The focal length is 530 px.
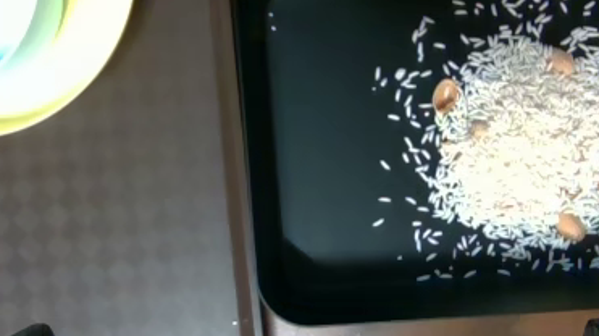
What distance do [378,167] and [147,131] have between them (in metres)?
0.13

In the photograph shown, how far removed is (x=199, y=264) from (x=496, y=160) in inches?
6.87

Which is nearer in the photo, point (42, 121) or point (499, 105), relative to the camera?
point (499, 105)

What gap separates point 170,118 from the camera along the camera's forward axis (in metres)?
0.30

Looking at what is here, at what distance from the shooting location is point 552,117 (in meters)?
0.28

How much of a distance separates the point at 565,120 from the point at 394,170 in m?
0.10

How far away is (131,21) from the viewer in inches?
11.73

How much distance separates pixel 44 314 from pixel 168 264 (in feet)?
0.26

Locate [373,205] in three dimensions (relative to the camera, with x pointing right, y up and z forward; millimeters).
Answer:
(41, -21, 289)

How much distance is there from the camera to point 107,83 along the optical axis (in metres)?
0.30

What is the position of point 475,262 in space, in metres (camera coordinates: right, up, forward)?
(0.097, -0.052, 0.285)

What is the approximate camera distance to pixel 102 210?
0.30 metres

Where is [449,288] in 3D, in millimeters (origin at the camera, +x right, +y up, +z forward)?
(82, -65, 282)

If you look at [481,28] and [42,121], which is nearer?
[481,28]

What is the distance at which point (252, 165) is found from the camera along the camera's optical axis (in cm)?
27.0

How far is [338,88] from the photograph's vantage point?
28.9 cm

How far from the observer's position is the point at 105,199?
0.987ft

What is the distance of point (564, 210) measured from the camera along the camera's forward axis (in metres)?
0.28

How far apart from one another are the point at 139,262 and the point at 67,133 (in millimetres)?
85

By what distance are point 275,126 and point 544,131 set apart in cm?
14.6
